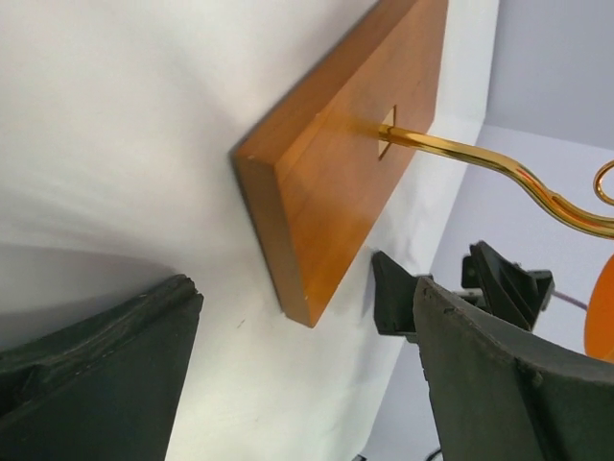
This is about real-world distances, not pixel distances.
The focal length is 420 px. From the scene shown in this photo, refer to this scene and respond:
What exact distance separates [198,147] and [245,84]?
30 mm

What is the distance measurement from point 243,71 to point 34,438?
0.120 m

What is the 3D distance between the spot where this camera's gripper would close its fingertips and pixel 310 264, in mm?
52

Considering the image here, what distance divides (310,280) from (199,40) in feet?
0.398

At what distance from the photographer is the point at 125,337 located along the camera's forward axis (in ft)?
0.314

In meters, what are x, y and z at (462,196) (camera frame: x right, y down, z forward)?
(0.331, -0.072, 0.876)

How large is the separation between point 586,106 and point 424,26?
635 millimetres

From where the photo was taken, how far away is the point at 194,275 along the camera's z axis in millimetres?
155

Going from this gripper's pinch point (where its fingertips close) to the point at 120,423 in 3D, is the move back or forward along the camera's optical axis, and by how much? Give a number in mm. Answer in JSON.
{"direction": "back", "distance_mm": 56}

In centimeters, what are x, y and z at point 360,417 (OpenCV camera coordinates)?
(7.7, 27.0, 59.4)

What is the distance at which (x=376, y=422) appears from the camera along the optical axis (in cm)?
79.9

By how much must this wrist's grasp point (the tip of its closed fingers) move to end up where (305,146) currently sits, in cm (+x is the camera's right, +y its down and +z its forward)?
(0.1, -5.0, 1.1)

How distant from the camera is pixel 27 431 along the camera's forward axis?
6.5 cm

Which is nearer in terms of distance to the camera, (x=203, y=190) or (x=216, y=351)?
(x=203, y=190)

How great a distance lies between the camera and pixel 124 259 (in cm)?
12.4

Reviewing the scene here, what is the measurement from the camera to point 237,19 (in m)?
0.135

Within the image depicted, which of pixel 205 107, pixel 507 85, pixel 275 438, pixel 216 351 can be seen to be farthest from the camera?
pixel 507 85

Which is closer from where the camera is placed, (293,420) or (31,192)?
(31,192)

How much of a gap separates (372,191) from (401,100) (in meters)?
0.057

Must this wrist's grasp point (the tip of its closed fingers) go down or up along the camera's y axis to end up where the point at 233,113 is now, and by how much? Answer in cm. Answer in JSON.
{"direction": "up", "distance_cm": 5.9}

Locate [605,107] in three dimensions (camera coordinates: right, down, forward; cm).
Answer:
(51.6, -21.3, 70.2)

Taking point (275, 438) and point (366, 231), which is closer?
point (366, 231)

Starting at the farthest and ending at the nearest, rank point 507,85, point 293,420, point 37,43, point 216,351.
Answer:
point 507,85, point 293,420, point 216,351, point 37,43

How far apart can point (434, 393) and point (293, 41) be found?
5.44 inches

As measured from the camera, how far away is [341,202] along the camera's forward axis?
212 millimetres

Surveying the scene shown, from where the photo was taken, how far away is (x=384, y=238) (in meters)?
0.397

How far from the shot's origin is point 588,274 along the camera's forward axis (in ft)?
2.495
